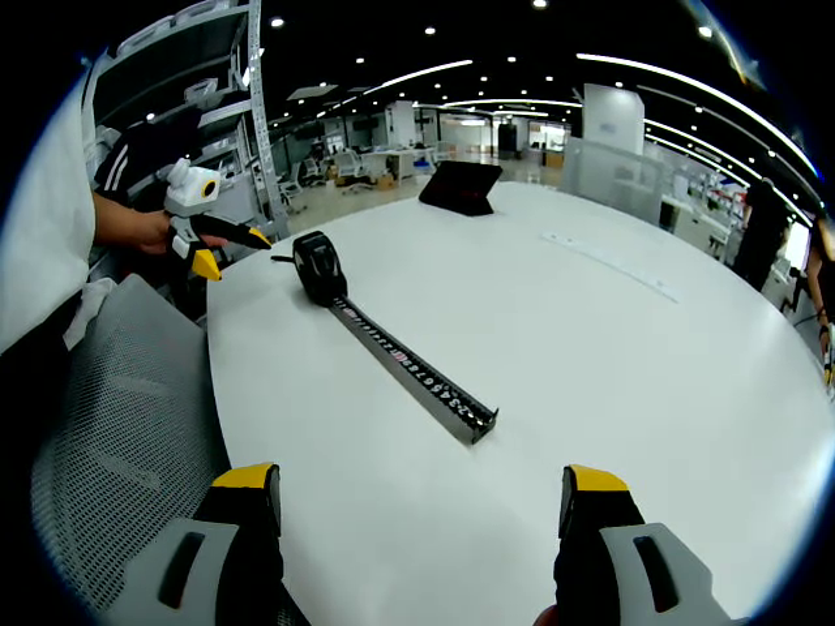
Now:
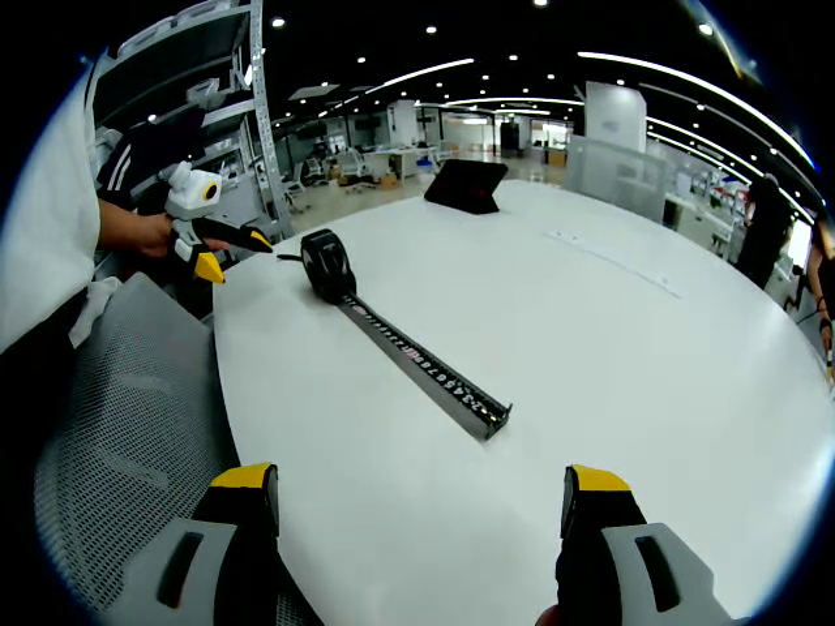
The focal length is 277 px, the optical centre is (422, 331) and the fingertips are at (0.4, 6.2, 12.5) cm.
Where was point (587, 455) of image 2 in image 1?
[582, 455]
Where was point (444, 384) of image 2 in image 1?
[431, 387]
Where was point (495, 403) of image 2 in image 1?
[482, 407]
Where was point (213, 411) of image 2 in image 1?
[205, 413]
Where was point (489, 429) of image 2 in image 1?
[475, 434]
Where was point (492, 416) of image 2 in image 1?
[479, 421]
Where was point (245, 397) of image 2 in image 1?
[242, 396]
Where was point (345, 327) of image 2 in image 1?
[337, 330]
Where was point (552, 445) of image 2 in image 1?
[542, 448]
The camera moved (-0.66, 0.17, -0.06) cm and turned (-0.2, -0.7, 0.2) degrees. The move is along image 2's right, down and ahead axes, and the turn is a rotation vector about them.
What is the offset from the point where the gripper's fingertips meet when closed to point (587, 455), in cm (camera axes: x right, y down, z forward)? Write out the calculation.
Same point in image 1: (582, 455)
Lens distortion: too large to triangulate
Depth ≈ 16.3 cm
Right of the camera ≈ 12.3 cm
Down from the camera ≈ 9.2 cm
Offset = (right, down, depth) - fingertips = (12.3, 9.2, 16.3) - (0.4, 6.2, 12.5) = (11.9, 3.0, 3.8) cm
Would closing now pinch that exact spot? no
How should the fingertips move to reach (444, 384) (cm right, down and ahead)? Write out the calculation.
Same point in image 1: (431, 387)
Lens distortion: small
With the camera's turn undone = (431, 387) rotated by (0.2, 0.7, -0.2) degrees = (435, 386)
Parallax in x = 435 - 444 = -9 px, too small to triangulate
Depth ≈ 21.9 cm
Right of the camera = (x - centre x) · depth / focal length = (444 - 422) · 21.9 / 277 = 1.7 cm
Down from the camera = (y - centre y) · depth / focal length = (384 - 331) · 21.9 / 277 = 4.2 cm
Offset = (right, down, depth) - fingertips = (1.7, 4.2, 21.9) - (0.4, 6.2, 12.5) = (1.3, -2.0, 9.4) cm
Would closing now pinch that exact spot? no
